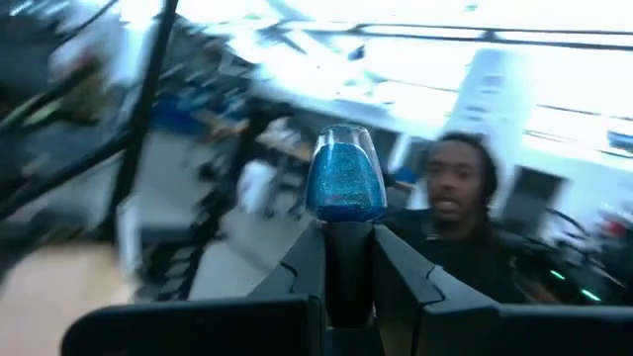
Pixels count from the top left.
### what is distance of the spot at pixel <280, 47> to the camera
Use centimetres. Just the number.
391.2

### what is distance of the spot at pixel <470, 36> to the camera
Use centimetres. Just the number.
323.5

### what is distance of the spot at pixel <54, 280> to the camera
Use centimetres. Just the number.
48.5

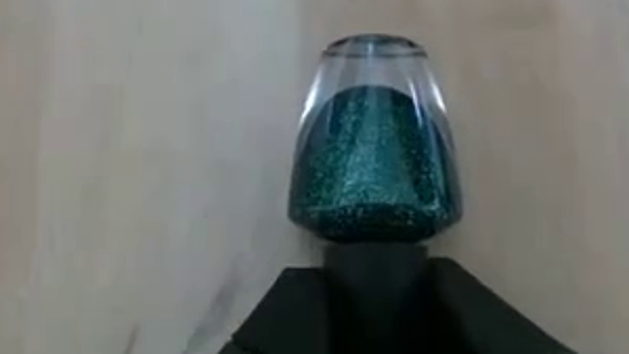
### what is distance of the spot at pixel <302, 151> to the camera
Use centimetres. Just the number.
9.3

### what is distance of the spot at pixel <135, 107> to the camera
Use centimetres. Just the number.
10.5

### what is distance of the spot at pixel <428, 151> to the camera
Use centimetres. Just the number.
9.0

